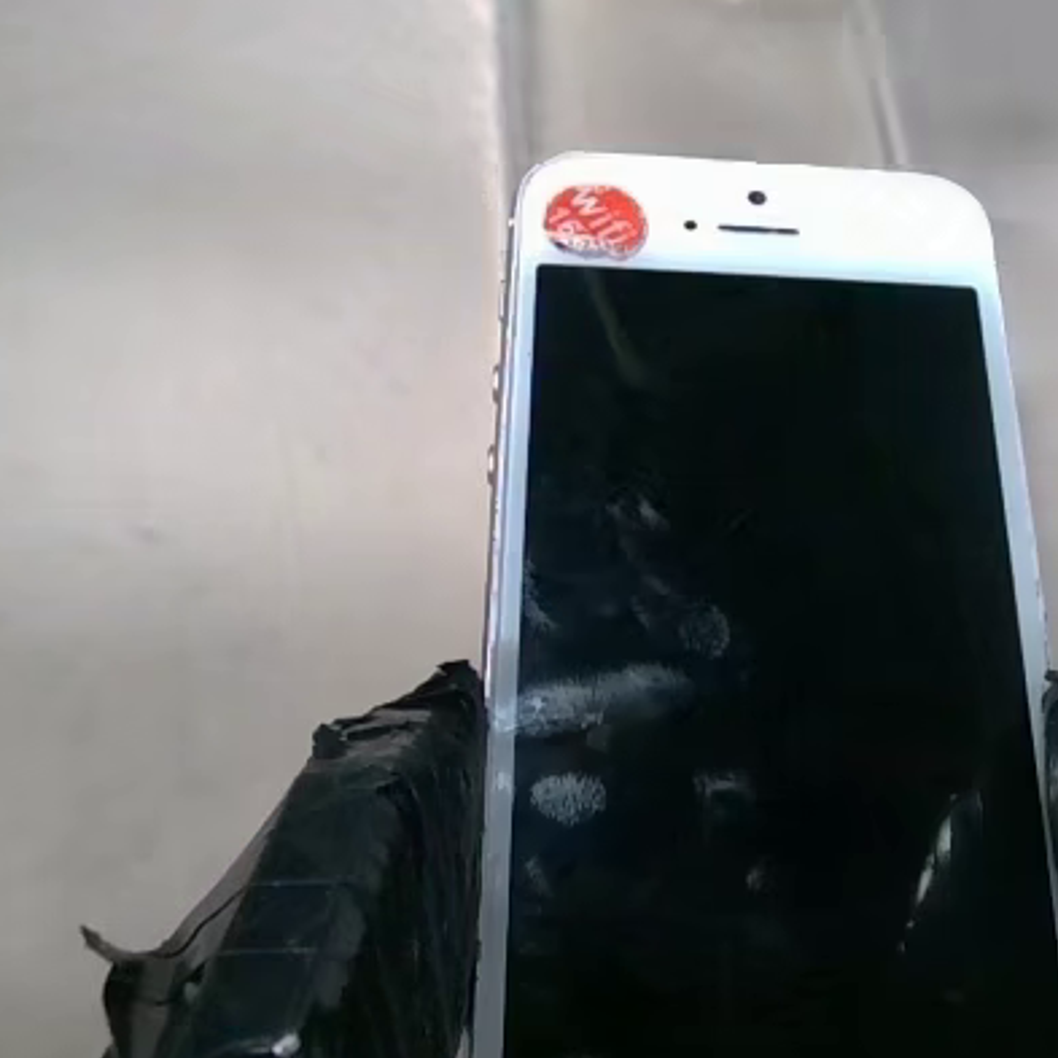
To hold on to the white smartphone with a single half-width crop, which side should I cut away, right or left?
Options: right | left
left
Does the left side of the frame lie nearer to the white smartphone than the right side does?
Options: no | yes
no
